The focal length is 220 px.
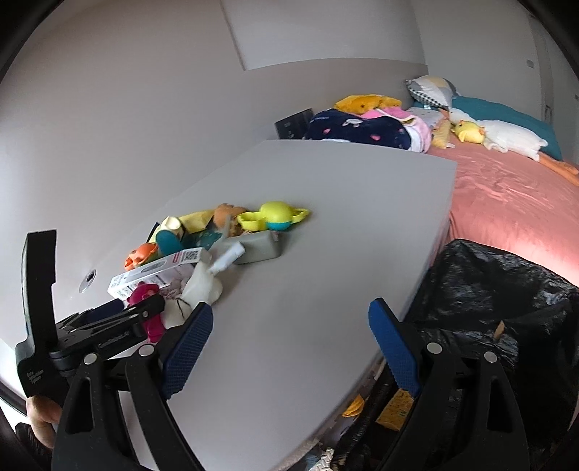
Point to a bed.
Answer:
(507, 203)

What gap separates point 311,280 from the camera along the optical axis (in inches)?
7.77

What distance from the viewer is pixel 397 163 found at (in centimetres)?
31.2

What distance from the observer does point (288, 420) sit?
0.374 ft

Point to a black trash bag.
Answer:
(489, 290)

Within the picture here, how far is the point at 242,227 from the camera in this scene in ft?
0.781

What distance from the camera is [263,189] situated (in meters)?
0.351

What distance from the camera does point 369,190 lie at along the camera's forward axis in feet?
0.901

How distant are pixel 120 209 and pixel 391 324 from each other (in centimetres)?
51.1

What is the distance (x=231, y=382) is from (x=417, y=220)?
0.238 m

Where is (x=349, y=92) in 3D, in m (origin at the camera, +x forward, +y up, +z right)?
(0.762, 0.648, 0.247)

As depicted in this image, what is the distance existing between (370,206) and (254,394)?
0.751 ft

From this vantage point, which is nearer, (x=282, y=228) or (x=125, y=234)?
(x=282, y=228)

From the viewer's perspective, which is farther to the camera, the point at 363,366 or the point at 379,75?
the point at 379,75

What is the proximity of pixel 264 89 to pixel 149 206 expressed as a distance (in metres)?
0.434

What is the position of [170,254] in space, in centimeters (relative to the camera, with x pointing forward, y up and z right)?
(26.2, -1.3, -15.9)

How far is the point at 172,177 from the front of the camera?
437 millimetres

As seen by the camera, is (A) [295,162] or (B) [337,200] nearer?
(B) [337,200]

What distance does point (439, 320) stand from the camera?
333mm
